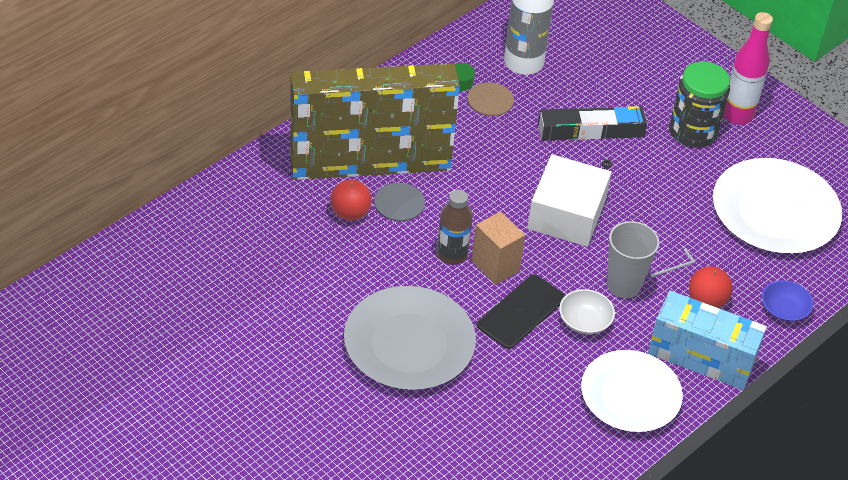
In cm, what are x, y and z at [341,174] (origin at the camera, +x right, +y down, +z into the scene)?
(-14.3, -11.4, 306.9)

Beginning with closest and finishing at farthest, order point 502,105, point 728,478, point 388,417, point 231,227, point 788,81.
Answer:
point 728,478 < point 388,417 < point 231,227 < point 502,105 < point 788,81

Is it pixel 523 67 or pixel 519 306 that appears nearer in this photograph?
pixel 519 306

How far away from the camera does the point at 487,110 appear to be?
320.3 centimetres

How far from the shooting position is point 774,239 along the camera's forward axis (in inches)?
119.41

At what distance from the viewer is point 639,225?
2892mm

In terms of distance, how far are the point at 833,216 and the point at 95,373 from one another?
1.286 metres

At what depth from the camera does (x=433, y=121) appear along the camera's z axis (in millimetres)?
3003

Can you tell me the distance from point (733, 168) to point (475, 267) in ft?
1.705

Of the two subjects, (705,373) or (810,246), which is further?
(810,246)

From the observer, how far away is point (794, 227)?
305.8 centimetres

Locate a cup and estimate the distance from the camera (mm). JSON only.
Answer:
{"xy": [630, 257], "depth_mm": 2840}

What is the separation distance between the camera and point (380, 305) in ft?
9.422

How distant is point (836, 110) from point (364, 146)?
1.910 meters

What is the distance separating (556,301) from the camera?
2.907 meters

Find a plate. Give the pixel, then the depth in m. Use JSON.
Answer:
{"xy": [631, 390], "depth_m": 2.800}

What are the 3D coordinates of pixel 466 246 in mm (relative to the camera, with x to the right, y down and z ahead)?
(71, 11, 2937)

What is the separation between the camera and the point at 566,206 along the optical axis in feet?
9.725

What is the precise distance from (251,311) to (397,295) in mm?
239
